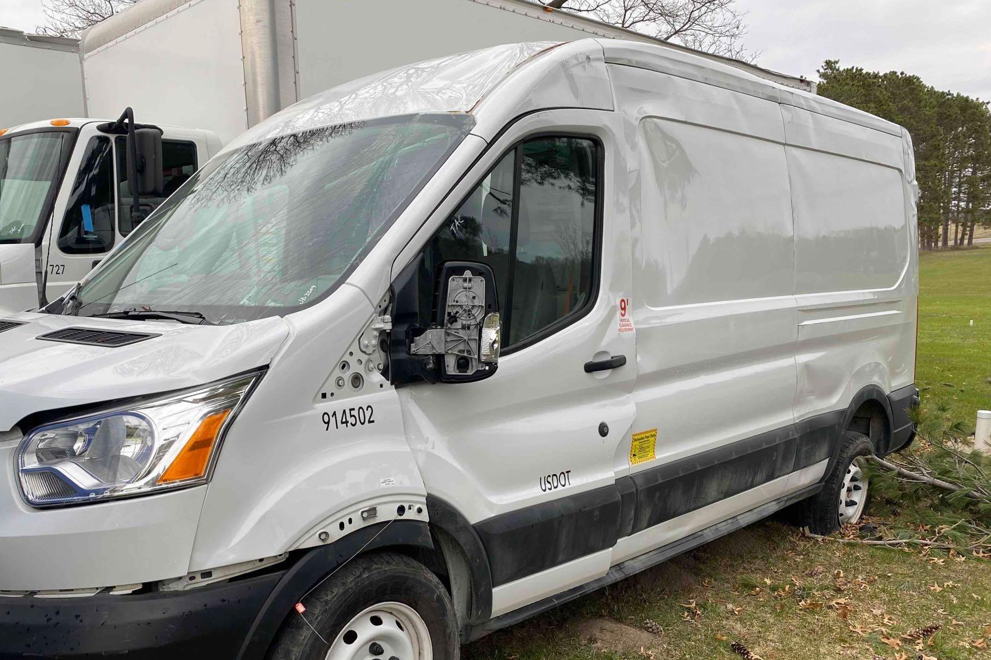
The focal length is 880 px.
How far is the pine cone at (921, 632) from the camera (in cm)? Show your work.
Opposite edges: (905, 635), (941, 626)
Real size: about 18.1 cm
Apparent size = sqrt((941 - 905)^2 + (635 - 626)^2) = 37 px
Depth = focal length * real size / apparent size = 880 * 18.1 / 37 = 430.5 cm
